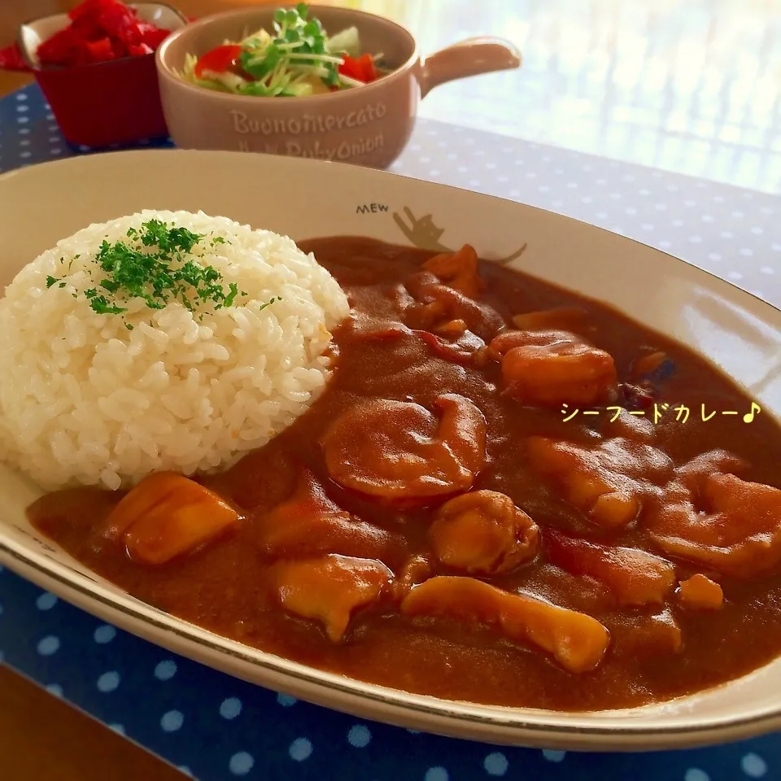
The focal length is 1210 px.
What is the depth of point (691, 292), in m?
0.482
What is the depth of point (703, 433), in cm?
45.1
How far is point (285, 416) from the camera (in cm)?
46.9
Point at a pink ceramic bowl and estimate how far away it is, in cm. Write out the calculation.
Location: (315, 115)
Endpoints: (163, 101), (520, 64)
Span in the image = sqrt((520 - 163)^2 + (101 - 64)^2) = 359 px
Actual span: about 16.9 cm
Distance = focal length * actual span / span in the image = 1210 * 16.9 / 359 = 57.0 cm
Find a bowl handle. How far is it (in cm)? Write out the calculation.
Location: (468, 61)
Endpoints: (420, 74), (517, 48)
Span in the image = sqrt((517 - 420)^2 + (74 - 48)^2) = 100 px
Actual span: about 5.0 cm
Distance = focal length * actual span / span in the image = 1210 * 5.0 / 100 = 60.5 cm
